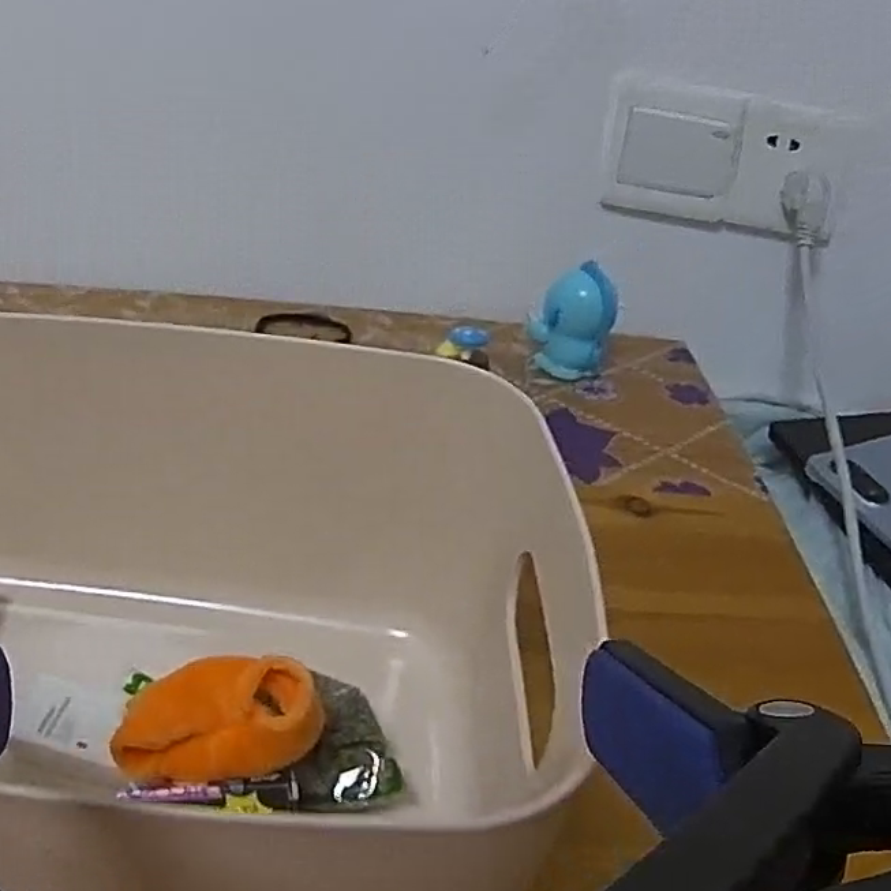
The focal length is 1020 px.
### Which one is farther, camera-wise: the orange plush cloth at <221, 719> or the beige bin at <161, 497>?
I think the beige bin.

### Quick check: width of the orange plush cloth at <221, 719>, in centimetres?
Best guess: 3.6 centimetres.

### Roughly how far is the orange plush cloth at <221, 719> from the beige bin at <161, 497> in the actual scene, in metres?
0.117 metres

